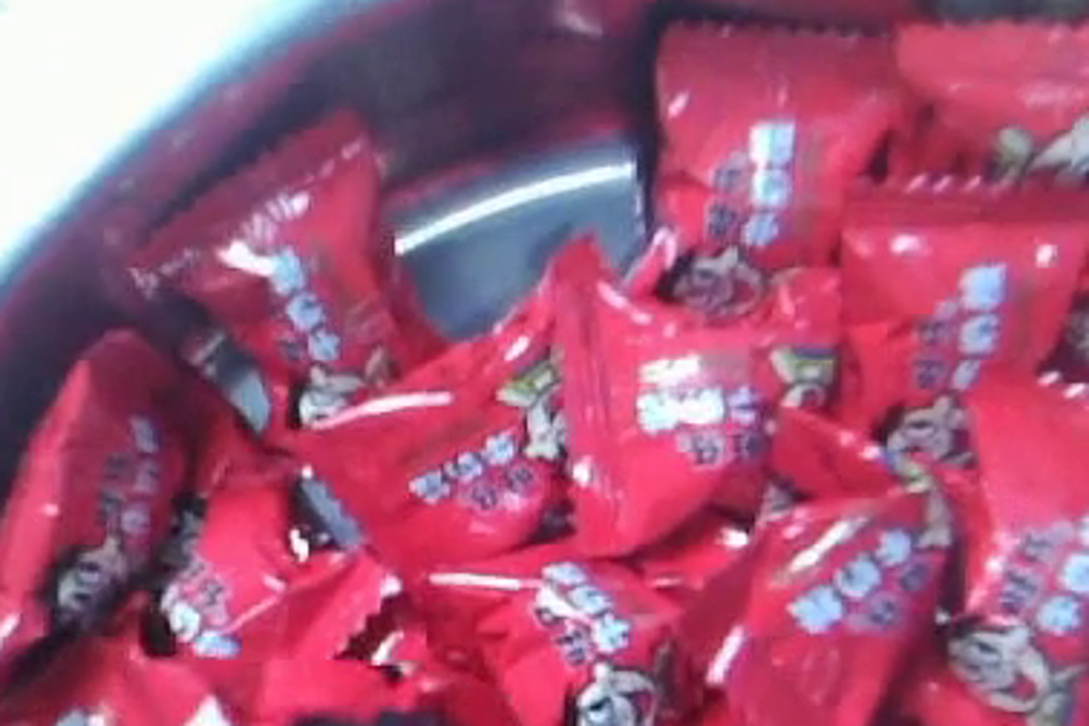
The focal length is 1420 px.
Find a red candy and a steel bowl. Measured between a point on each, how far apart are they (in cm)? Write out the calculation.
Red candy: at (1029, 96), depth ≈ 14.9 cm
Steel bowl: at (479, 15), depth ≈ 15.5 cm
Gap in the image plane ≈ 5.8 cm
Depth gap = 15.5 - 14.9 = 0.6 cm
Distance = √(gap in the image plane² + depth gap²) = √(5.8² + 0.6²) = 5.8 cm
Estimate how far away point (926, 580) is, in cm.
14.7
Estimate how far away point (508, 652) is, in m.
0.158
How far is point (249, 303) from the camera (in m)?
0.165
